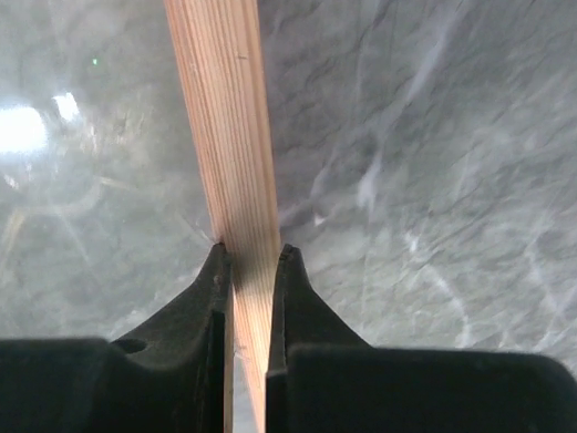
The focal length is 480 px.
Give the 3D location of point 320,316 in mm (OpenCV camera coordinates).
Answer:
(6, 18, 90)

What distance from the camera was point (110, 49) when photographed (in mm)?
114

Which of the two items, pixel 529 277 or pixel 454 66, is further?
pixel 529 277

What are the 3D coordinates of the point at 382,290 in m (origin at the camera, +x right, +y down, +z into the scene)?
(0.036, 0.028, 0.187)

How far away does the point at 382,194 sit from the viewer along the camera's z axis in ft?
0.506

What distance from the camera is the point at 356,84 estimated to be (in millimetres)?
128

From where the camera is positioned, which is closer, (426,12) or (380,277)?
(426,12)

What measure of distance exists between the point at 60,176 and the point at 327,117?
0.078 m

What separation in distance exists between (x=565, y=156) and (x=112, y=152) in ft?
0.453

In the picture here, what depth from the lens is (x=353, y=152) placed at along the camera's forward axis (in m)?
0.142

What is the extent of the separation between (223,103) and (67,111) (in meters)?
0.042

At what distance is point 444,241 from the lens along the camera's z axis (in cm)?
17.2

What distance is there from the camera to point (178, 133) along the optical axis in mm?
131

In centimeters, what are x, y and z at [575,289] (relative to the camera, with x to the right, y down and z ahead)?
(11.8, 3.0, 20.0)

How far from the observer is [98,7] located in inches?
4.21

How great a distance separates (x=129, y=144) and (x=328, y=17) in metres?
0.063

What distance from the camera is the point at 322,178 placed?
0.484 ft

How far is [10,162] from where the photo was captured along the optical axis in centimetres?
13.1

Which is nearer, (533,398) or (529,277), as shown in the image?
(533,398)

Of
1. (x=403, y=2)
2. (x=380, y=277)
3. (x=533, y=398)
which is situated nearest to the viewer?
(x=533, y=398)

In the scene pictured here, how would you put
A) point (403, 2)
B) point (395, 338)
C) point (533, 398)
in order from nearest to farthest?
point (533, 398)
point (403, 2)
point (395, 338)

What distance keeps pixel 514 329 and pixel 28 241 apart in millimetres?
197

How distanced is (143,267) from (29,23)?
85mm
